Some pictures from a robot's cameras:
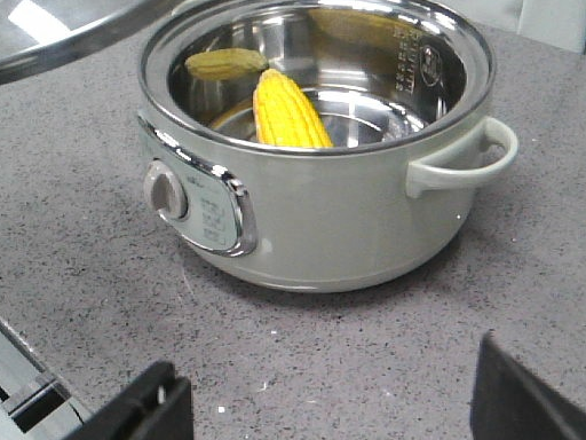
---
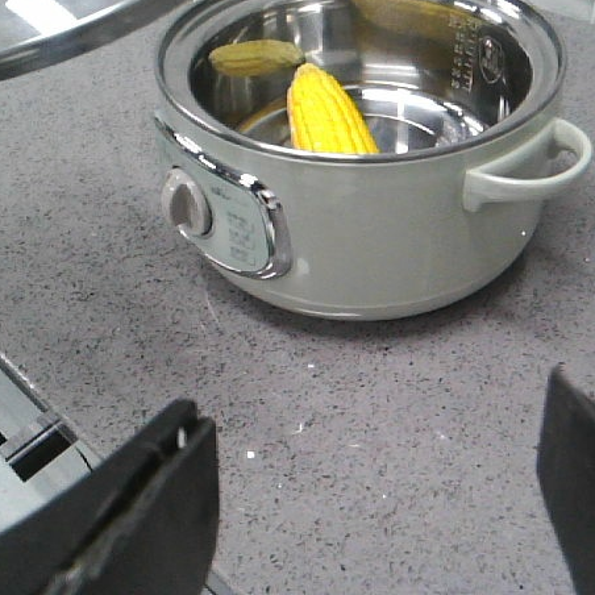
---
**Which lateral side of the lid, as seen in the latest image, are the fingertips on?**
Right

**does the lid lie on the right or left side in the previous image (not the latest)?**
Left

